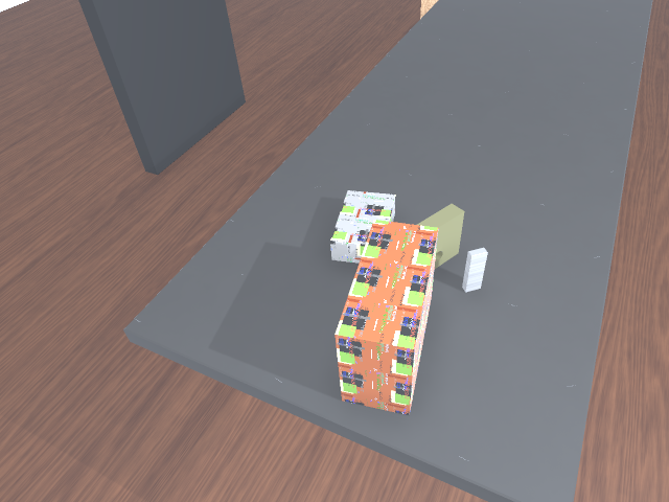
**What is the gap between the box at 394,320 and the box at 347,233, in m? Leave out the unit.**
0.045

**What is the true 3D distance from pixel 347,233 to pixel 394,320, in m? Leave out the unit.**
0.247

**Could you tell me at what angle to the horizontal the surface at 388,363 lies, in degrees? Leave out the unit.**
90

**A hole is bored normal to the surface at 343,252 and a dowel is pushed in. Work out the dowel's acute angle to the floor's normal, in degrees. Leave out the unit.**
90

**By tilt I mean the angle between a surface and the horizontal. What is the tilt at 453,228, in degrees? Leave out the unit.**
90

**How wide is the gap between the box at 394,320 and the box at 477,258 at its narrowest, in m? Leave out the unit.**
0.047

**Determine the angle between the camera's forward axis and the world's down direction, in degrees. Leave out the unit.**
46

